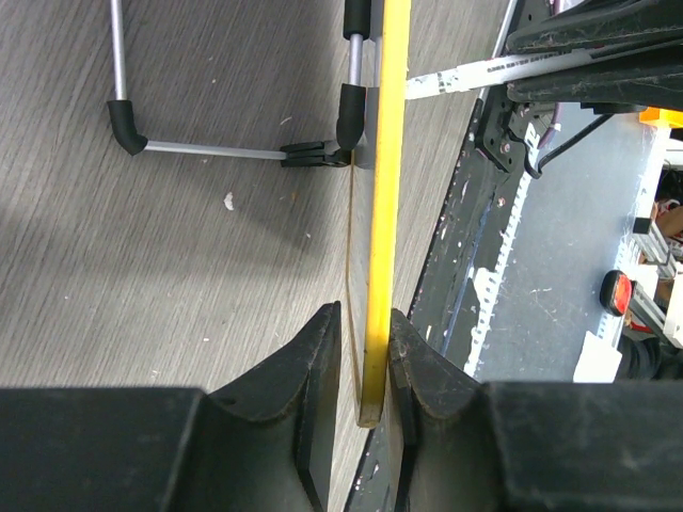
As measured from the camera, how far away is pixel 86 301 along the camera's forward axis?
0.768 ft

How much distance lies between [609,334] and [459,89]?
0.72m

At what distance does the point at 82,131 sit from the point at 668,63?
241 millimetres

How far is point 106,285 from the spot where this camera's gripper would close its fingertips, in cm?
15.4

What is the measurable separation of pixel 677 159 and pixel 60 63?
12.773ft

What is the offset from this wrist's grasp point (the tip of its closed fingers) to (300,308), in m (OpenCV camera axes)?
(-0.034, 0.018, 0.173)

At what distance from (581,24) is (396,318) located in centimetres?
11.7

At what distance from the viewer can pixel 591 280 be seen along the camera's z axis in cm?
67.0

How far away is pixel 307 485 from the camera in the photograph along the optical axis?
0.07 m

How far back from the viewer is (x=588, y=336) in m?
0.69

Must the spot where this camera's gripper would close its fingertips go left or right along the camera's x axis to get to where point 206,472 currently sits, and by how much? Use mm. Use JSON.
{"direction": "left", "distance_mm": 17}

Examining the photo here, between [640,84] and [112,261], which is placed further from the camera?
[112,261]

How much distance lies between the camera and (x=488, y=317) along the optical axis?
19.07 inches

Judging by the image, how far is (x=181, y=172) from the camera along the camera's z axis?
0.842ft

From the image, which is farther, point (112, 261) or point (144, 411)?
point (112, 261)

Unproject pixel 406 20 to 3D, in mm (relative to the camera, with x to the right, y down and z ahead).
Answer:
(15, -54, 105)

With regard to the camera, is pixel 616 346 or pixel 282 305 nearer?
pixel 282 305

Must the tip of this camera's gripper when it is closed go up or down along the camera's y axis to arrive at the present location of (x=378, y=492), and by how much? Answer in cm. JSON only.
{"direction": "down", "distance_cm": 18.9}

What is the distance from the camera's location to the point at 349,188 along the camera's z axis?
1.104ft

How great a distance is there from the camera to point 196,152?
25.8 cm

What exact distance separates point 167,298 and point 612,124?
669 mm

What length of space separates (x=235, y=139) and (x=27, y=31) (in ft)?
0.34

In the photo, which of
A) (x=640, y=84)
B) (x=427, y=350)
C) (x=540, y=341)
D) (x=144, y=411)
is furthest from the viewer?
(x=540, y=341)

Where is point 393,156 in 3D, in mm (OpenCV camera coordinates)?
(12, -23, 107)

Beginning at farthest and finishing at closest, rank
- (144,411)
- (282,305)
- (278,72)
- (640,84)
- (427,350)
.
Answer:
1. (282,305)
2. (278,72)
3. (640,84)
4. (427,350)
5. (144,411)

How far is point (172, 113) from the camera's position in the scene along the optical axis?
249 millimetres

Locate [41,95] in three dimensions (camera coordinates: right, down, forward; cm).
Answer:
(-13.3, -7.2, 21.2)
